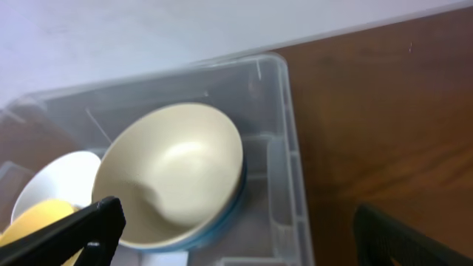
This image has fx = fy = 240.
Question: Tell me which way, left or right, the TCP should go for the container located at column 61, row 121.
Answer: Easy: left.

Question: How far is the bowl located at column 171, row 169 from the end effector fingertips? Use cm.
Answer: approx 23.6 centimeters

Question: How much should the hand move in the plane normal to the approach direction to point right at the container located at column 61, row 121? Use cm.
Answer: Move 26.2 centimeters left and 6.3 centimeters down.

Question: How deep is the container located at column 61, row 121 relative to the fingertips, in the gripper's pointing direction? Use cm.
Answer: 25.9 centimeters ahead.

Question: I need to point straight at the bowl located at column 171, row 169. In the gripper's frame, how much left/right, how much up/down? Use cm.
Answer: Move 8.4 centimeters left and 10.5 centimeters down.

